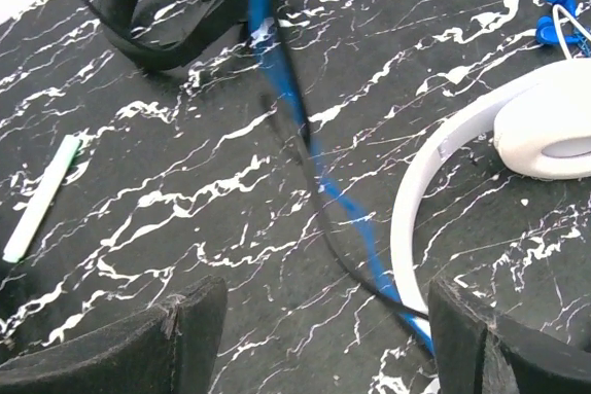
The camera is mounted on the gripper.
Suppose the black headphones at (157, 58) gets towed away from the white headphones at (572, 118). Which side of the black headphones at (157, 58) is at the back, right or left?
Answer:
right
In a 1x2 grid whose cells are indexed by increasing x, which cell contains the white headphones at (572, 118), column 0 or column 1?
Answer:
column 1
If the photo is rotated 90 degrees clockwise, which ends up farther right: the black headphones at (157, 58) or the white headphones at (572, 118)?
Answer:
the black headphones
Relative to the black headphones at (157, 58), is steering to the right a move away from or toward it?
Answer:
away from
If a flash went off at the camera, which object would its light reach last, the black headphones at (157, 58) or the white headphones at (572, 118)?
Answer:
the black headphones
